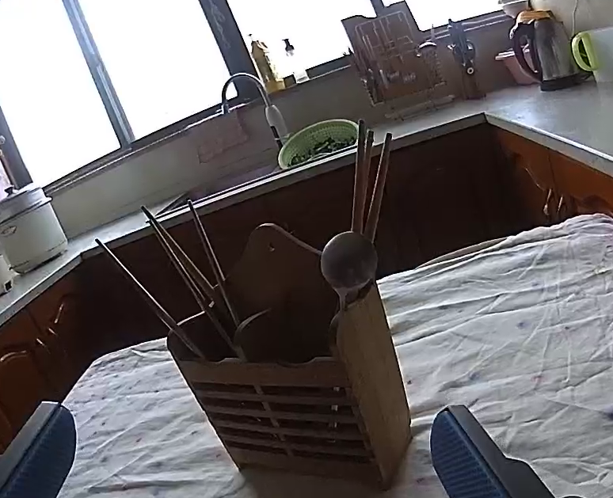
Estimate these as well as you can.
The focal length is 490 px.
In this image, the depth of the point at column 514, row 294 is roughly 0.484 meters.
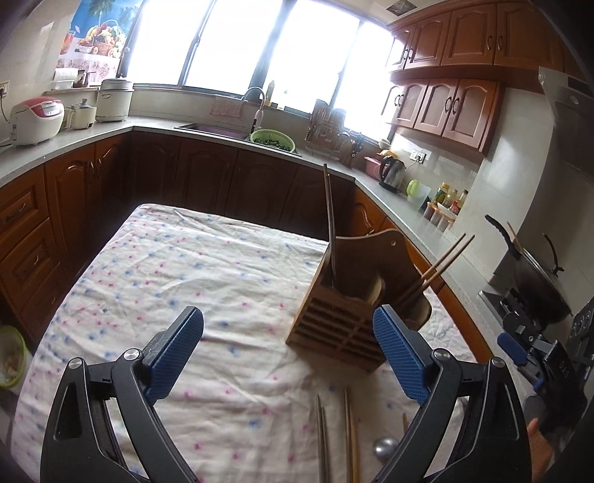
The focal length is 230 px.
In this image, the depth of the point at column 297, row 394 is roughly 0.230 meters.
